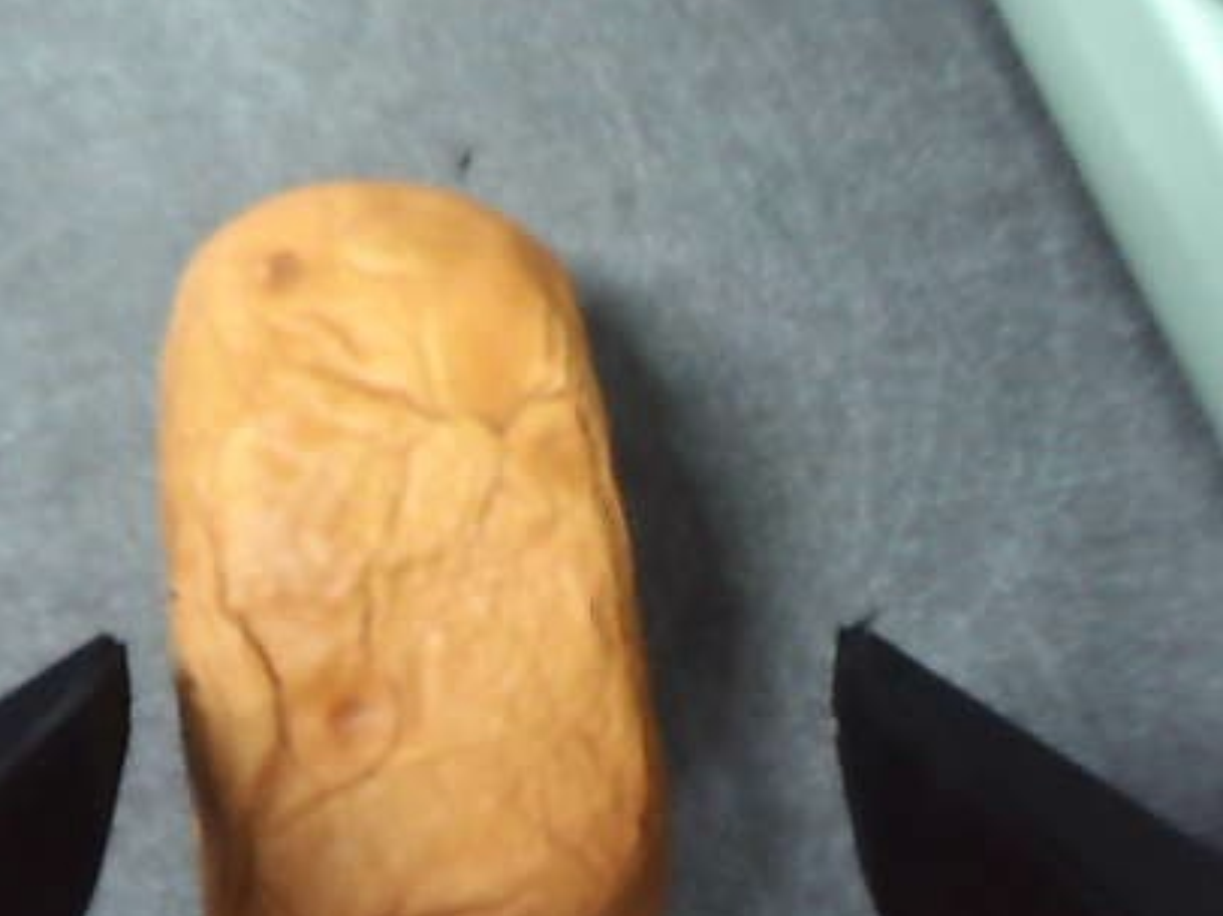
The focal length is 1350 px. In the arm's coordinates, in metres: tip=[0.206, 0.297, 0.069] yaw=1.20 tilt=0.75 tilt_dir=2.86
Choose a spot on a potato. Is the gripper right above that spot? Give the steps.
Potato: at (411, 628)
Where the gripper would land: (489, 677)
Offset right in the image ≈ -0.006 m
Offset up in the image ≈ 0.003 m
Image right, in the arm's axes = (cos(yaw), sin(yaw)) = (cos(1.20), sin(1.20)) = (0.362, 0.932)
Image up, in the arm's axes = (-sin(yaw), cos(yaw)) = (-0.932, 0.362)
Move = offset right × image right + offset up × image up = -0.006 × (0.362, 0.932) + 0.003 × (-0.932, 0.362) = (-0.005, -0.005) m
New position = tip + move = (0.206, 0.297) + (-0.005, -0.005) = (0.201, 0.292) m
Distance to move = √((-0.005)² + (-0.005)²) = 0.007 m
Lined up (within 0.02 m)? 0.007 < 0.02, so yes
